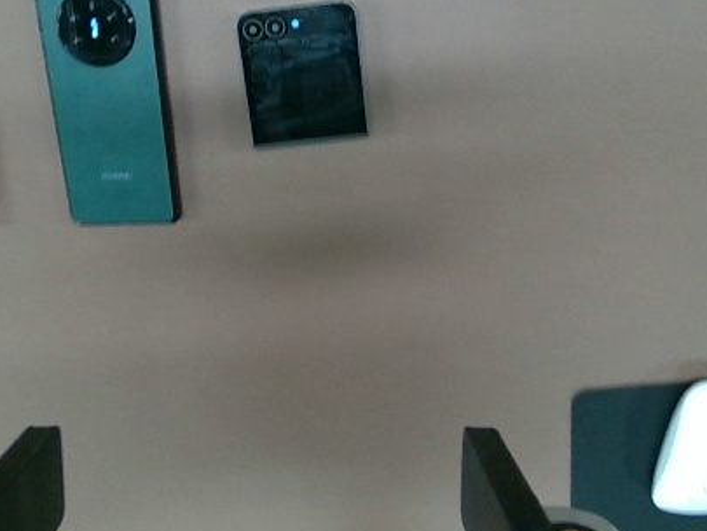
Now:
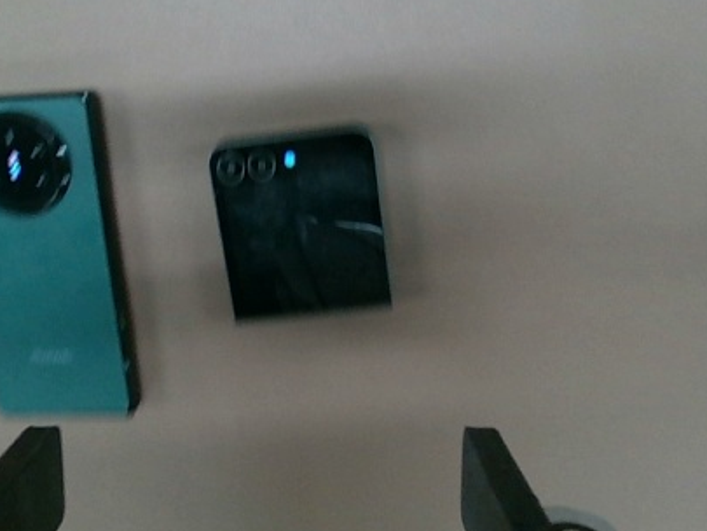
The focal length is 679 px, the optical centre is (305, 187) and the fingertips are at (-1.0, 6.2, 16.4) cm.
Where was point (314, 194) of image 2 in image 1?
[312, 49]
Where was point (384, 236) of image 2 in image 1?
[363, 83]
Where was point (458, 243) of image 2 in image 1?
[417, 91]
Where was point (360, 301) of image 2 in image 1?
[344, 131]
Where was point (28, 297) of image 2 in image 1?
[101, 130]
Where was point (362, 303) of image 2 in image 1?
[345, 132]
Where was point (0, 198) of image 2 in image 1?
[83, 52]
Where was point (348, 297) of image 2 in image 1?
[335, 128]
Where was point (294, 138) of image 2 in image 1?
[298, 8]
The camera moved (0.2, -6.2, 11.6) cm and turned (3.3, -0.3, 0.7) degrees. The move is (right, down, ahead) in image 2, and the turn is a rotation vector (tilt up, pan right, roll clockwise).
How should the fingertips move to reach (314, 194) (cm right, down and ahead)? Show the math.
Match in image 1: (312, 49)
Lens distortion: small
With the camera's turn undone = (312, 49) rotated by (-3.3, 0.3, -0.7) degrees = (314, 89)
Disparity in y = 89 - 194 = -105 px
Pixels from centre = 89 - 187 = -98 px
Depth = (focal length · move down - pixels from centre · move ahead) / disparity = (679 · (-6.2) - (-98) · 11.6) / (-105) = (-4209.8 - (-1136.8)) / (-105) = -3073 / (-105) = 29.3 cm
Right of the camera = (x - centre x) · depth / focal length = (314 - 305) · 29.3 / 679 = 0.4 cm
Down from the camera = (y - centre y) · depth / focal length = (194 - 187) · 29.3 / 679 = 0.3 cm
From the fingertips = (right, down, depth) - fingertips = (0.4, 0.3, 29.3) - (-1.0, 6.2, 16.4) = (1.4, -5.9, 12.9) cm
Would closing now pinch that exact spot? no
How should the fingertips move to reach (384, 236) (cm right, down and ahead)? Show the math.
Match in image 1: (363, 83)
Lens distortion: small
With the camera's turn undone = (363, 83) rotated by (-3.3, 0.3, -0.7) degrees = (365, 122)
Disparity in y = 122 - 236 = -114 px
Pixels from centre = 122 - 187 = -65 px
Depth = (focal length · move down - pixels from centre · move ahead) / disparity = (679 · (-6.2) - (-65) · 11.6) / (-114) = (-4209.8 - (-754)) / (-114) = -3455.8 / (-114) = 30.3 cm
Right of the camera = (x - centre x) · depth / focal length = (384 - 305) · 30.3 / 679 = 3.5 cm
Down from the camera = (y - centre y) · depth / focal length = (236 - 187) · 30.3 / 679 = 2.2 cm
From the fingertips = (right, down, depth) - fingertips = (3.5, 2.2, 30.3) - (-1.0, 6.2, 16.4) = (4.5, -4.0, 13.9) cm
Would closing now pinch that exact spot? no
